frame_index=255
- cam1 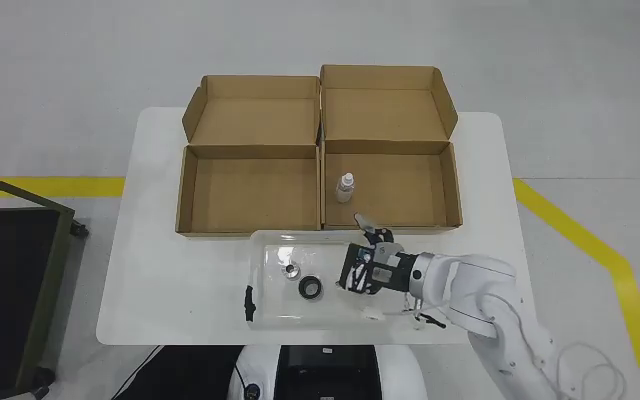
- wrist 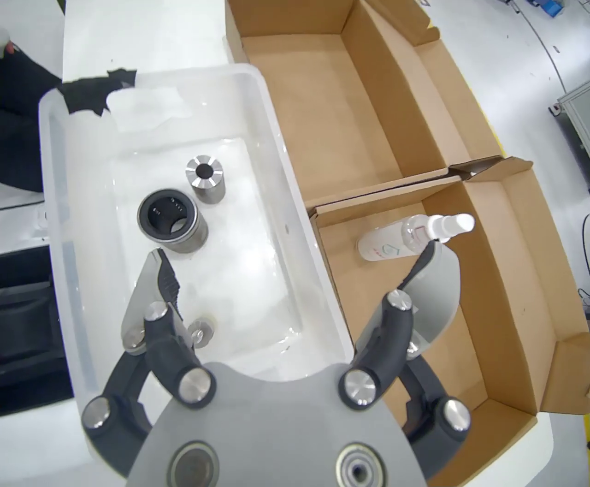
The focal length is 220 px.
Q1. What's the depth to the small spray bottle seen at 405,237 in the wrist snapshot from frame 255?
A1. 8.3 inches

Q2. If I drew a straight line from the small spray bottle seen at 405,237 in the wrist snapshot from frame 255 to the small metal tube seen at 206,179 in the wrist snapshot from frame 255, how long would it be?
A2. 8.2 inches

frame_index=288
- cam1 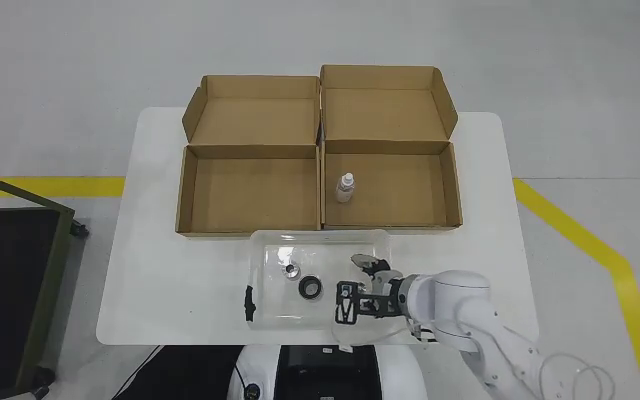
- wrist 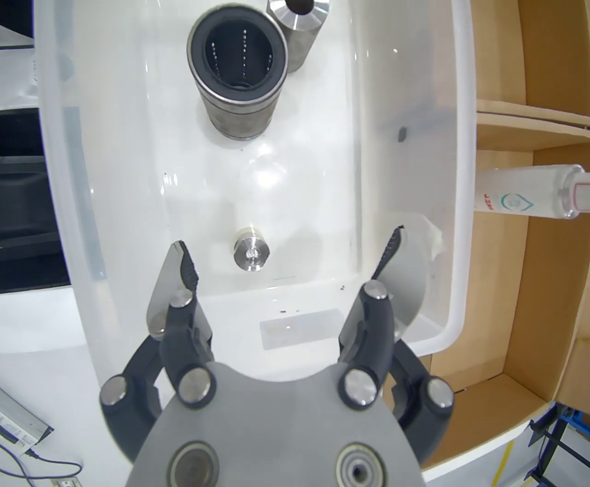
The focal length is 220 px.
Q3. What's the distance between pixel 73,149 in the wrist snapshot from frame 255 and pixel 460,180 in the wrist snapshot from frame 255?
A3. 17.0 inches

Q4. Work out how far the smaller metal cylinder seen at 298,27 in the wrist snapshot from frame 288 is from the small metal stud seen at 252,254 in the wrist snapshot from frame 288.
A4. 5.6 inches

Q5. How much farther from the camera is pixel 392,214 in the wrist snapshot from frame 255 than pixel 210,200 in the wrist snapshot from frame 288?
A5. 5.4 inches

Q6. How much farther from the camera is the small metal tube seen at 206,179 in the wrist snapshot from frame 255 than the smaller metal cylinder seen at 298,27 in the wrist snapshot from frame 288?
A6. 3.9 inches

